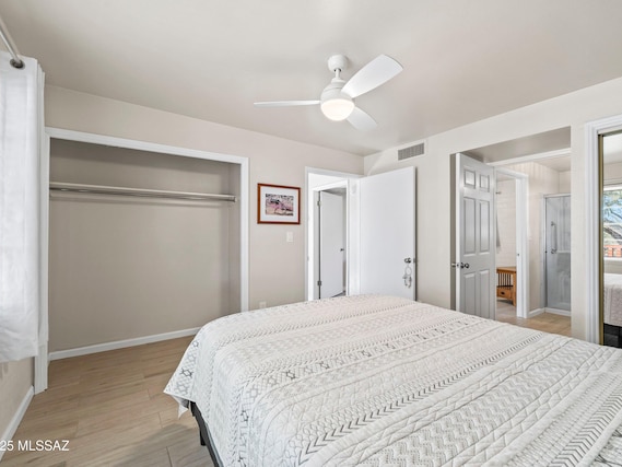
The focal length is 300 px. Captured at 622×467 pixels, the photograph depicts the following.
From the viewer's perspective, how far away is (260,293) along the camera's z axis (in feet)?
11.3

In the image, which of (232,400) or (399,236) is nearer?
(232,400)

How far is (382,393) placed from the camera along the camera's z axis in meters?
1.01

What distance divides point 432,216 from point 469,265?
2.17 feet

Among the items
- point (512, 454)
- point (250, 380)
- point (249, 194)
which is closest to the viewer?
point (512, 454)

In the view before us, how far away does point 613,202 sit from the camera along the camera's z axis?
7.36ft

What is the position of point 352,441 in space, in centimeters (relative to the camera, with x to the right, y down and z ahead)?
(11, 54, 79)

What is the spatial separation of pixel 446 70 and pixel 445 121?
1021mm

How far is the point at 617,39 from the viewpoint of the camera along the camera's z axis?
170cm

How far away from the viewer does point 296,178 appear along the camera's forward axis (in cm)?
373

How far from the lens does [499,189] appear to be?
5034mm

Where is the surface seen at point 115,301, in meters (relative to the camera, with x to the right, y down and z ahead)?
(-2.12, 0.74, 3.39)

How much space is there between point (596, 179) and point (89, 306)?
4.75 m

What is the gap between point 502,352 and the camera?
133 cm

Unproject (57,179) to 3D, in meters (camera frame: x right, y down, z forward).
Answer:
(-2.55, -0.54, 3.17)

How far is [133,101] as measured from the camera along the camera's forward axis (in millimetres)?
2738

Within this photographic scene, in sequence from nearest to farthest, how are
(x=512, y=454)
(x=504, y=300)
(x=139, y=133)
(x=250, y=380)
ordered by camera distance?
(x=512, y=454)
(x=250, y=380)
(x=139, y=133)
(x=504, y=300)

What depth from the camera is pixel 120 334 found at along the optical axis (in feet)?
11.2

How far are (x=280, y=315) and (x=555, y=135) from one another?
2804 mm

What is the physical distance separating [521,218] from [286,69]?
3.92 m

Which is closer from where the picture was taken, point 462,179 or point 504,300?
point 462,179

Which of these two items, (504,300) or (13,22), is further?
(504,300)

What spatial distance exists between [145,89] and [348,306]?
2.34 metres
